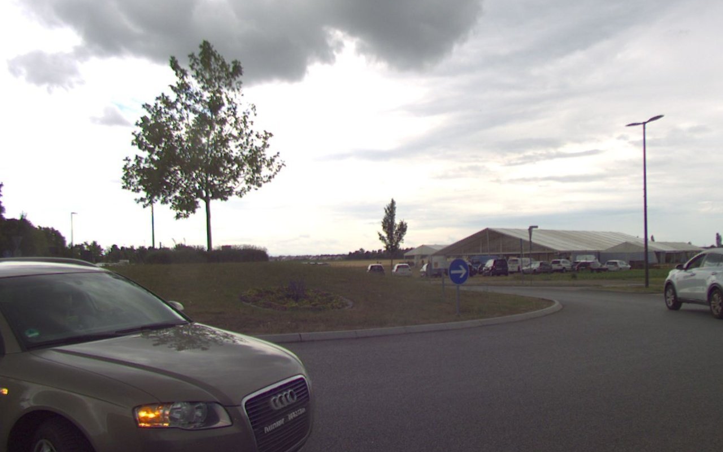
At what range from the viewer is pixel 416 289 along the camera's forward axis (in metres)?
16.9

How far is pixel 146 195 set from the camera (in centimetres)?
2192

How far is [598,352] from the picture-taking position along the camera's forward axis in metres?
8.22

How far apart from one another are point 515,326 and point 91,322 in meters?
8.81

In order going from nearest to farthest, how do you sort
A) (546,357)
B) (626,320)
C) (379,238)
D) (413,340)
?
(546,357) → (413,340) → (626,320) → (379,238)

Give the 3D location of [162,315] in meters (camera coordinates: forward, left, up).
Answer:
(4.41, 1.58, -0.69)

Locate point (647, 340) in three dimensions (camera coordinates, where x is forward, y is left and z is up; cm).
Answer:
(946, -480, -188)

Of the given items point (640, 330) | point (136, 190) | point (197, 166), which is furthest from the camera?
point (136, 190)

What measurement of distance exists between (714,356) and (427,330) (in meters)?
4.49

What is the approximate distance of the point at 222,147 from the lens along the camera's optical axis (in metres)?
18.8

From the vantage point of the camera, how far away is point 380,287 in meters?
16.4

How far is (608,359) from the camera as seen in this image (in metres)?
7.77

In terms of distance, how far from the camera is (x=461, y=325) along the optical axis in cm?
1095

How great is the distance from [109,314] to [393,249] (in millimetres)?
35954

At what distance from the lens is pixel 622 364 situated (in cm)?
736

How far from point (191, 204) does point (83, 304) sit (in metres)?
14.6

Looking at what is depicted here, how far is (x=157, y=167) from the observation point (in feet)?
60.5

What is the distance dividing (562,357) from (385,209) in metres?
32.3

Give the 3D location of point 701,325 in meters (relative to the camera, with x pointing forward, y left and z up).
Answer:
(11.72, -7.06, -2.02)

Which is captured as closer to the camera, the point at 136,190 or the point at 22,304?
the point at 22,304

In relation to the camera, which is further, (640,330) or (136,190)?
(136,190)

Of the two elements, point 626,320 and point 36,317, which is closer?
point 36,317

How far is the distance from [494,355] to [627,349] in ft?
7.09
